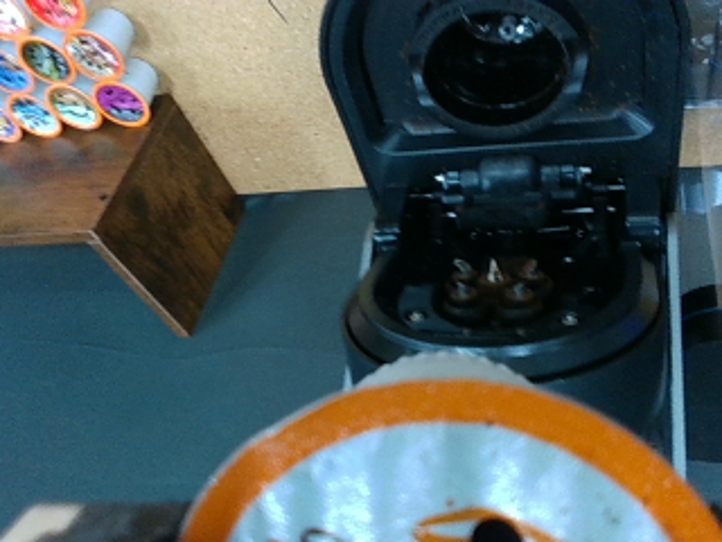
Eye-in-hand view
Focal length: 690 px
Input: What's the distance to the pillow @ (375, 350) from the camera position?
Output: no pillow visible
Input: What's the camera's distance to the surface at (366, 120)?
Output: ~0.262m
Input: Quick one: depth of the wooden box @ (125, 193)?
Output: ~0.591m
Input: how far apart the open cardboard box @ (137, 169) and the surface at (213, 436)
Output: no open cardboard box in this image
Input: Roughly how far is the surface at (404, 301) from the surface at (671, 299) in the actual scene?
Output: ~0.092m
